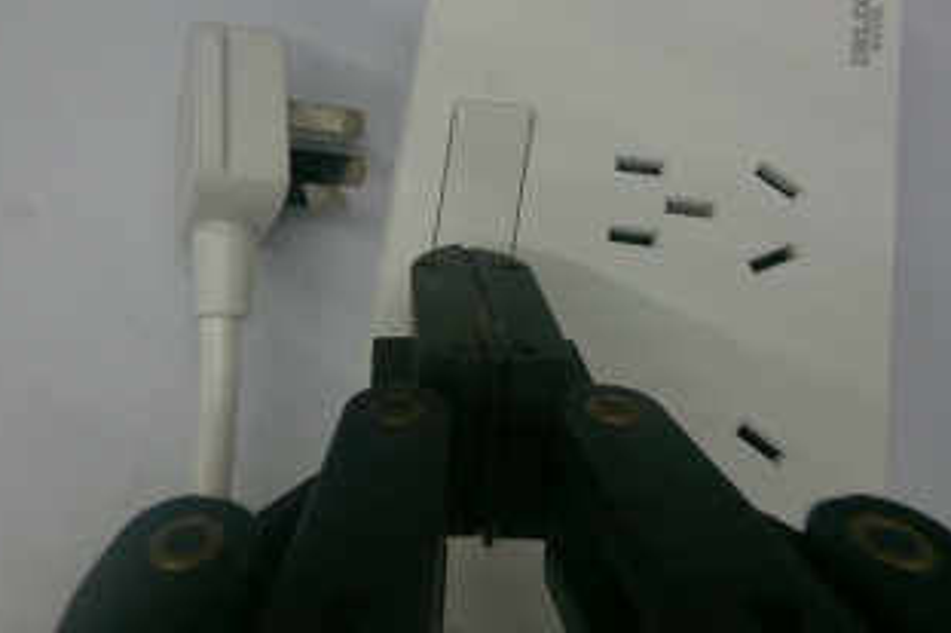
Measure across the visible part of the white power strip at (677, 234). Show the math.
Real span: about 8.3 cm
Opposite edges: (394, 208), (890, 254)
Span in the image = sqrt((890 - 394)^2 + (254 - 208)^2) = 498 px
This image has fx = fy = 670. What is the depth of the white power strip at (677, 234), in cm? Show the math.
Depth = focal length * real span / span in the image = 670 * 8.3 / 498 = 11.2 cm
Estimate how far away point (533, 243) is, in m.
0.11
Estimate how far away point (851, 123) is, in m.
0.11
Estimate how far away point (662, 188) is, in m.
0.11
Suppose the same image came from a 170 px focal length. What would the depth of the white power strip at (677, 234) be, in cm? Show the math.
Depth = focal length * real span / span in the image = 170 * 8.3 / 498 = 2.8 cm
